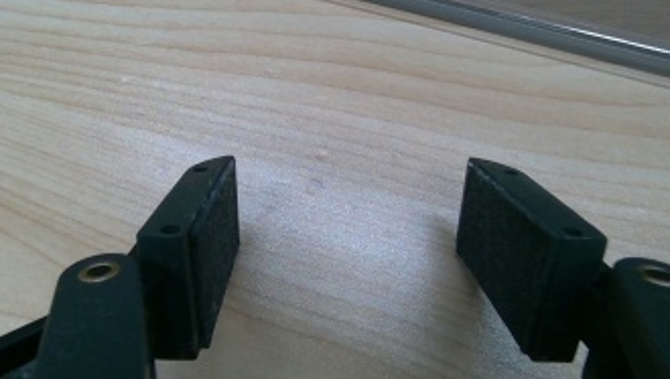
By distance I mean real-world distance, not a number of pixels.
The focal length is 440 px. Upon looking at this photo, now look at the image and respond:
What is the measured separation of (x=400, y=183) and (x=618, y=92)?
2.94 inches

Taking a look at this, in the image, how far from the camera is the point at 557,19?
145 millimetres

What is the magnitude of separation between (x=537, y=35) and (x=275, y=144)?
3.61 inches

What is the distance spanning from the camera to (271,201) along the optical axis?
0.112 metres

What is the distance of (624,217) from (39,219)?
0.147 metres

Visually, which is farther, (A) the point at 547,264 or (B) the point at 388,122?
(B) the point at 388,122

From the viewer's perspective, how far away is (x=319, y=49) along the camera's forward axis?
0.137 meters

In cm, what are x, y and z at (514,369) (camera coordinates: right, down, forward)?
(3.8, 3.8, 9.6)

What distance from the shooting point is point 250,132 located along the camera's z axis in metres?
0.122

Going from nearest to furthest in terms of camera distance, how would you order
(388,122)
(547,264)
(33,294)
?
1. (547,264)
2. (33,294)
3. (388,122)

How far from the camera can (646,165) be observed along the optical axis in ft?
0.400

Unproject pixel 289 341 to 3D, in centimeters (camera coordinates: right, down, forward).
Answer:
(-1.0, 3.3, 9.7)

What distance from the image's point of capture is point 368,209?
0.112 m

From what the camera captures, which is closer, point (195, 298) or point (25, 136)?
point (195, 298)

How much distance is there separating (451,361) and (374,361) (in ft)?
0.054

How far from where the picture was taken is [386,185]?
11.6cm

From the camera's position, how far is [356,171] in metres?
0.117

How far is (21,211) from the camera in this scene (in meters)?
0.107

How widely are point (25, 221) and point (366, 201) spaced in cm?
8.6

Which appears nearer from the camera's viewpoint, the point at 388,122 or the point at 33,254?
the point at 33,254

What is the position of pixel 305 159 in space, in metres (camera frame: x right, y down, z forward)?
(-0.008, -0.008, 0.118)

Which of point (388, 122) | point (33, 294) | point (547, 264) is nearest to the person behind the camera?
point (547, 264)
